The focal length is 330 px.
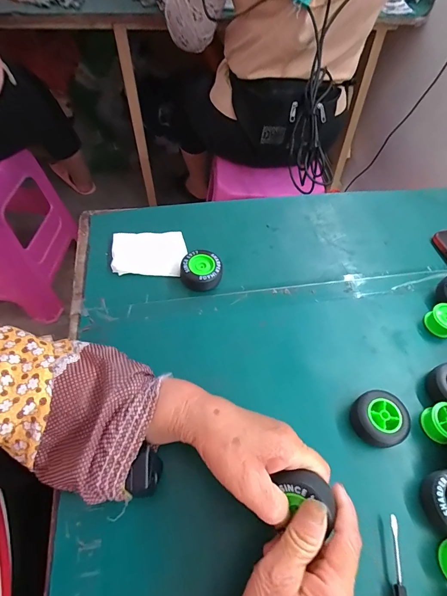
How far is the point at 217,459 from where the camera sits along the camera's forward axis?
0.772ft

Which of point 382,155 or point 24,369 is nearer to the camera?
point 24,369

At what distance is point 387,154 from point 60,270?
1.25 meters

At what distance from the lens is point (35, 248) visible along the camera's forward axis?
982mm

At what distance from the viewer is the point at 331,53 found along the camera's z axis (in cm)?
65.0

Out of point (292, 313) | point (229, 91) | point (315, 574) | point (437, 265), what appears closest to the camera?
point (315, 574)

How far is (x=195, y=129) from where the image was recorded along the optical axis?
1136 mm

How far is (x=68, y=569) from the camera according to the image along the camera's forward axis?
253 millimetres

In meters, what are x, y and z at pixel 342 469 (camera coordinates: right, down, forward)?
(0.111, 0.160, 0.313)

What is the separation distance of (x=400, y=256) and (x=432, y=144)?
2.790 feet

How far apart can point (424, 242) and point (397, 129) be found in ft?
2.57

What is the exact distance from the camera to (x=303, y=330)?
0.39m

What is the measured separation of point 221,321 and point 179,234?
0.442 feet

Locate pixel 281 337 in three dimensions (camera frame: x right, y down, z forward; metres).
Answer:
(0.066, 0.045, 0.381)

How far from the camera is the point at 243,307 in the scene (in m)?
0.39

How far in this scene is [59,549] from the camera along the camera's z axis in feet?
0.85

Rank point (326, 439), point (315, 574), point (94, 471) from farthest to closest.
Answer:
point (326, 439), point (94, 471), point (315, 574)

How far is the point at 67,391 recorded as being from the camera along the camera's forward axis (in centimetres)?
26.7

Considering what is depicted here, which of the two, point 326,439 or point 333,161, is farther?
point 333,161

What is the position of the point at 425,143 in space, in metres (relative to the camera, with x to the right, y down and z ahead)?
(0.643, -0.490, 1.063)

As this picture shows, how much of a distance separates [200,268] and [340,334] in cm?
17.9

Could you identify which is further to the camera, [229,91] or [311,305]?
[229,91]

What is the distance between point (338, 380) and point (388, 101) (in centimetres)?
127.2
